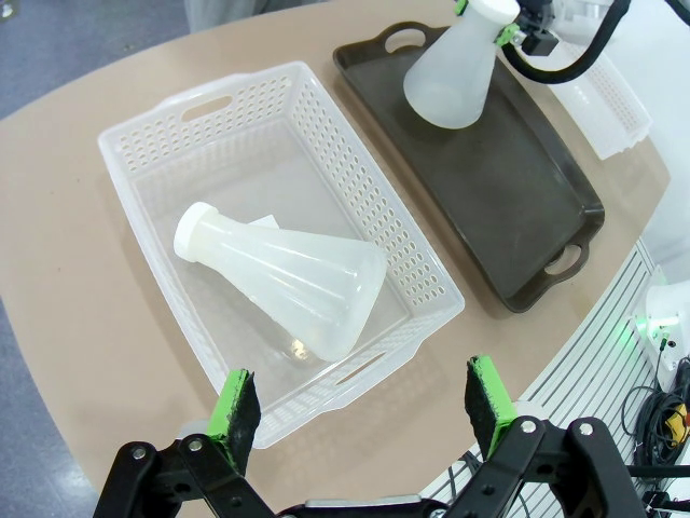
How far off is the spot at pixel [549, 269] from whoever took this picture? 46.6 cm
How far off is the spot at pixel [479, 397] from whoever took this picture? 11.8 cm
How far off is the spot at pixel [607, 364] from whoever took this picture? 64.7 cm
